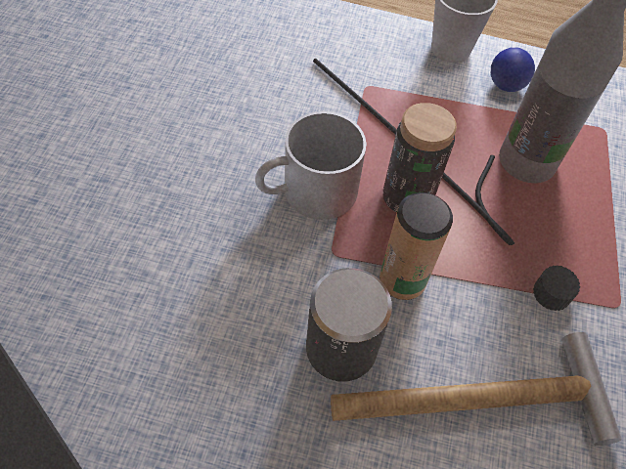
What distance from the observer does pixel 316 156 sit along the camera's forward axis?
0.78m

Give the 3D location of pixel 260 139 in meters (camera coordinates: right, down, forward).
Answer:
(-0.066, -0.120, 0.807)

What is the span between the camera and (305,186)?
0.70 m

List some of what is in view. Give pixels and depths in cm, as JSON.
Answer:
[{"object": "cap", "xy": [557, 287], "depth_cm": 67.8}, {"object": "hammer", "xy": [499, 395], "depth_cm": 61.5}, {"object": "jar", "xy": [419, 152], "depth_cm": 65.3}]

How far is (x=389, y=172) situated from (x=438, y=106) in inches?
3.67

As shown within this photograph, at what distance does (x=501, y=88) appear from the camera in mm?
857

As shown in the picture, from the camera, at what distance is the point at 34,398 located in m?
0.61

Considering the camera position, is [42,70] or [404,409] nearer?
[404,409]

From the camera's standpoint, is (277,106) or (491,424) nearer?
(491,424)

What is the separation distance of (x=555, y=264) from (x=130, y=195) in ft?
1.64

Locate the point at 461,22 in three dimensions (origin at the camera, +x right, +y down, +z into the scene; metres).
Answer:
(0.195, -0.279, 0.829)

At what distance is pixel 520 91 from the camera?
0.88 meters

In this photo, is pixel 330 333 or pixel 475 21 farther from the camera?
pixel 475 21

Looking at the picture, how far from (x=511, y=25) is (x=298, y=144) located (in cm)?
172.1

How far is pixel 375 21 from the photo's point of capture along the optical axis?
0.94m

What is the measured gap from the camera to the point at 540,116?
2.305 feet

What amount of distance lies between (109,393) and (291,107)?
0.42 metres

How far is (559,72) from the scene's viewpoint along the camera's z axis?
25.55 inches
